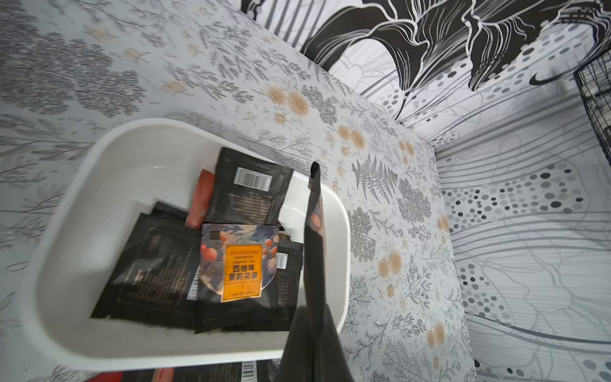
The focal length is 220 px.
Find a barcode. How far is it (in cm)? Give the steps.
Position in the image: (253, 179)
Opposite edges: (235, 174), (270, 184)
Size in pixels = sqrt((270 - 235)^2 + (184 - 174)^2) = 36 px
Physical size ≈ 3.5 cm
Depth = focal length * physical size / size in pixels = 220 * 3.5 / 36 = 21.4 cm
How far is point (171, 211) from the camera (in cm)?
20.8
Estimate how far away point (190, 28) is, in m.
0.278
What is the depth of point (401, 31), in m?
0.380
